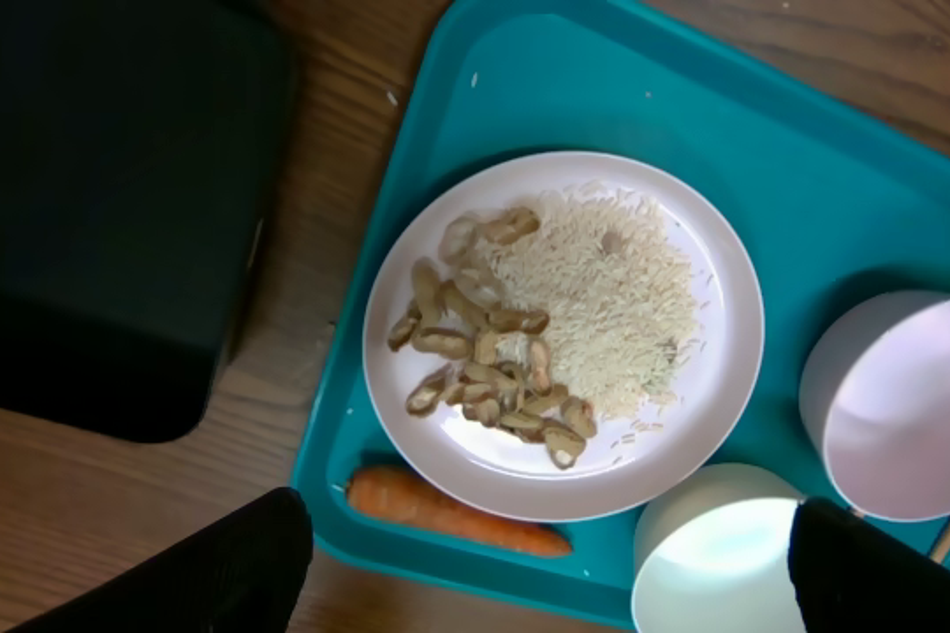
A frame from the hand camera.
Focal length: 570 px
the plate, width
About 18.5 centimeters.
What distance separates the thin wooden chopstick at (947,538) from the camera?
About 35.3 centimeters.
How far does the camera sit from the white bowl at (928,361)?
About 30.2 centimeters.
